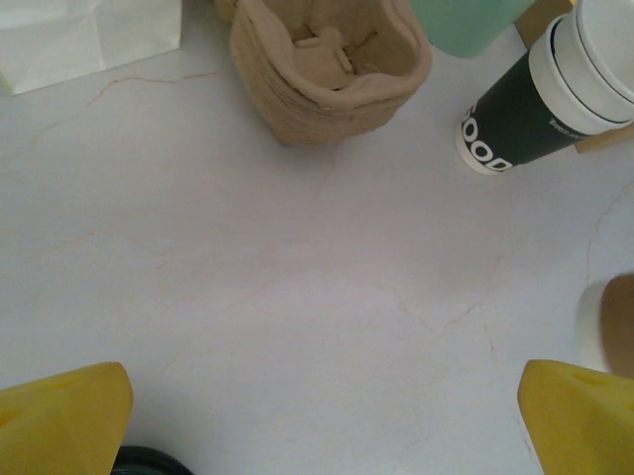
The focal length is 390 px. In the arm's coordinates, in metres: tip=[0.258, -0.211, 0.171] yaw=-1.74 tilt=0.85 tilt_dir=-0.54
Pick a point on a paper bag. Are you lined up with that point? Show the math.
Paper bag: at (53, 40)
Where the gripper would land if lowered vertically: (224, 373)
Error right in the image ≈ -0.111 m
Error up in the image ≈ 0.174 m
Image right, in the arm's axes = (cos(yaw), sin(yaw)) = (cos(-1.74), sin(-1.74)) = (-0.168, -0.986)
Image up, in the arm's axes = (-sin(yaw), cos(yaw)) = (0.986, -0.168)
Move = error right × image right + error up × image up = -0.111 × (-0.168, -0.986) + 0.174 × (0.986, -0.168) = (0.190, 0.080) m
New position = tip + move = (0.258, -0.211) + (0.190, 0.080) = (0.448, -0.131) m
Distance to move = √(0.190² + 0.080²) = 0.206 m
Lined up (within 0.02 m)? 0.206 ≥ 0.02, so no
